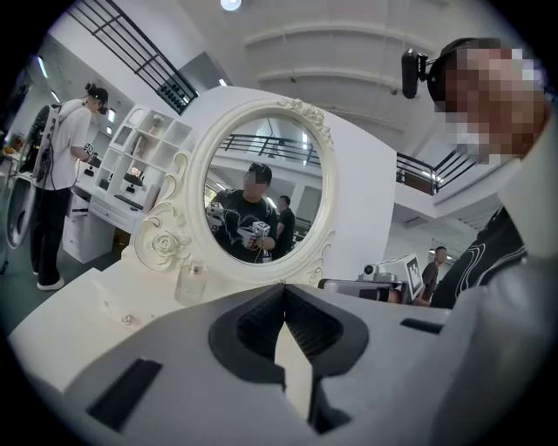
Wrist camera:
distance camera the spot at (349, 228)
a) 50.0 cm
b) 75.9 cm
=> b)
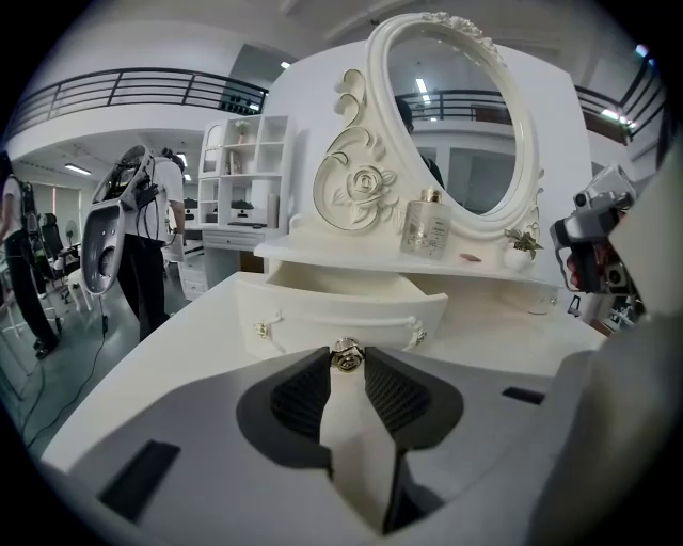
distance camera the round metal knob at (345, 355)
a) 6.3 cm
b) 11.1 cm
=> b)
